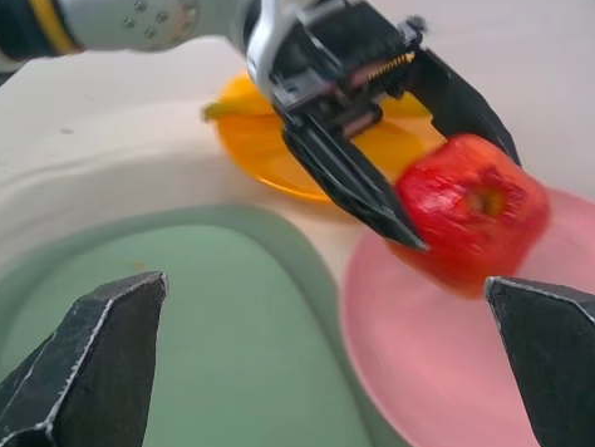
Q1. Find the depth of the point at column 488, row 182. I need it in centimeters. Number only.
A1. 20.0

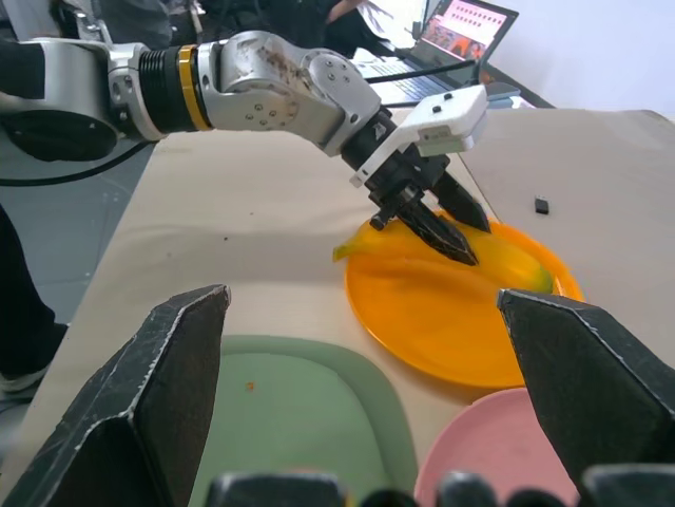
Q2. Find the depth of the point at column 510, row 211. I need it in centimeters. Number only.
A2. 47.1

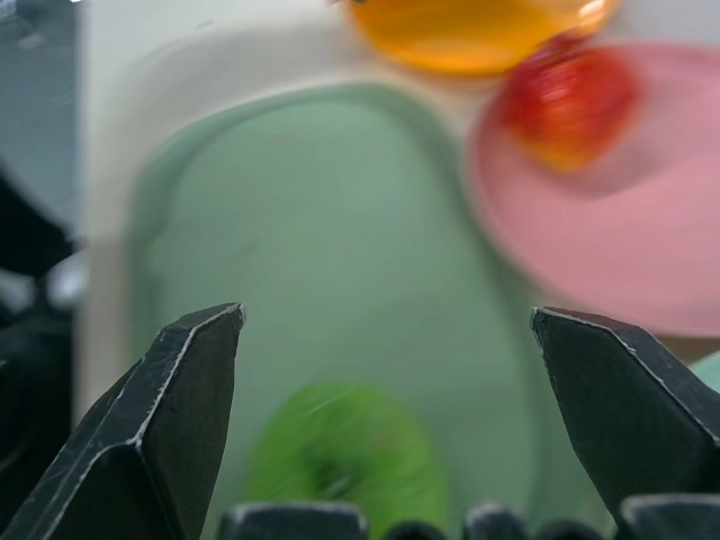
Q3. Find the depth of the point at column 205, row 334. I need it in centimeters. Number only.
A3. 7.8

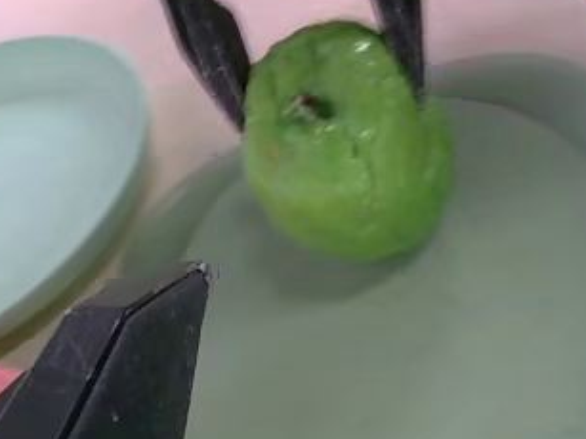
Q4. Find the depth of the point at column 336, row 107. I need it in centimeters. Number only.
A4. 21.9

